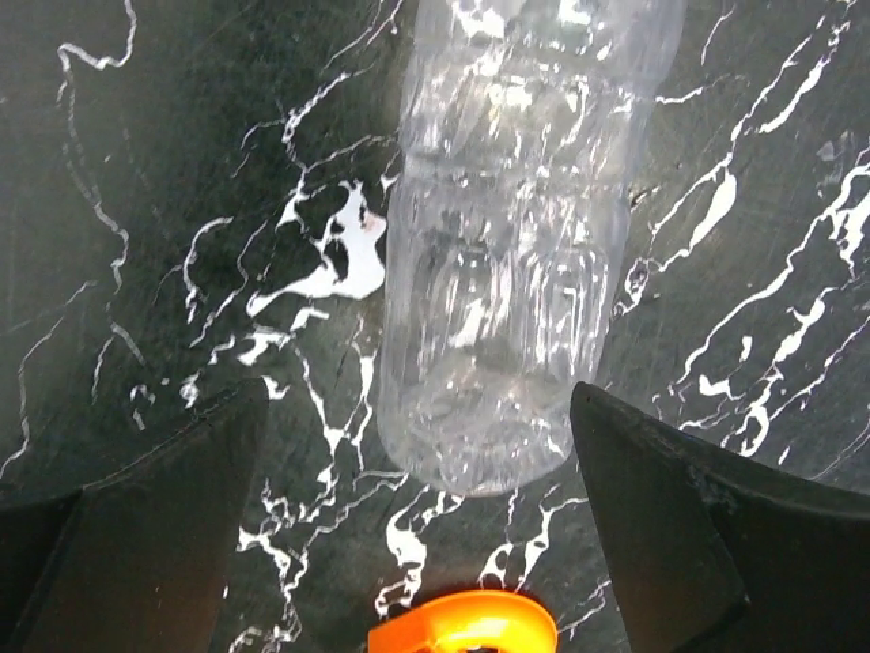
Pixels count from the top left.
Question: fingertips to the bottle located at [526, 101] under 2 in?
Answer: no

